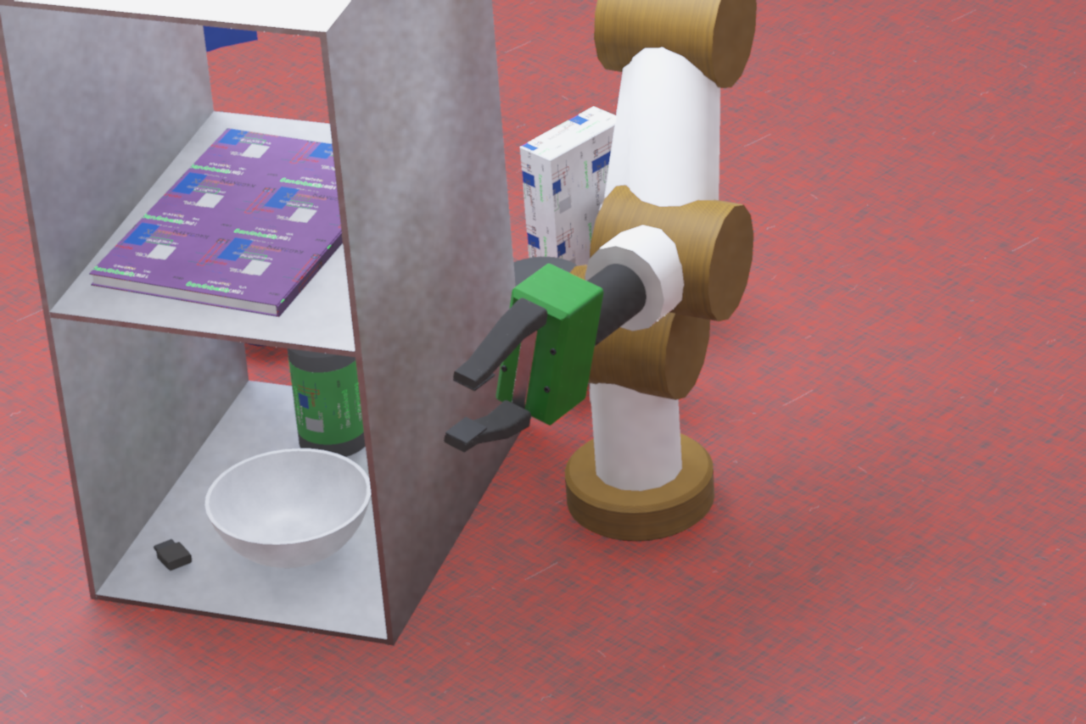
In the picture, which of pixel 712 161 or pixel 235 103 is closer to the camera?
pixel 712 161

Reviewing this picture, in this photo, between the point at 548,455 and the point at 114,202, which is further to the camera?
the point at 548,455

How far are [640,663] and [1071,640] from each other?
33.0 centimetres

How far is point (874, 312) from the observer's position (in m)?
3.210

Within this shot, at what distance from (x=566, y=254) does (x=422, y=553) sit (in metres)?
0.401

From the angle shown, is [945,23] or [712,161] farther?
[945,23]

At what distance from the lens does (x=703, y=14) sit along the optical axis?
2.817 meters

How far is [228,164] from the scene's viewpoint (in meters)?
2.930

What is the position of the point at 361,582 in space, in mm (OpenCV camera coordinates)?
(-145, 176, 2912)

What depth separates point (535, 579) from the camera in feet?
9.547

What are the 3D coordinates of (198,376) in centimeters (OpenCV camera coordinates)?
(-28.8, 1.2, 306.8)

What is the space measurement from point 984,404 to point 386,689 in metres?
0.602

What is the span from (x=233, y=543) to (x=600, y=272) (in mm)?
380

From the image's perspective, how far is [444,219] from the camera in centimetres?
283.9

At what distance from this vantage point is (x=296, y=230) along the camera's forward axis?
283.6 cm

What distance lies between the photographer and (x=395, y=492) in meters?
2.810

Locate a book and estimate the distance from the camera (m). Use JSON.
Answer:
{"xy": [235, 227], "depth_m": 2.846}

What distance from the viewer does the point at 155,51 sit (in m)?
2.906
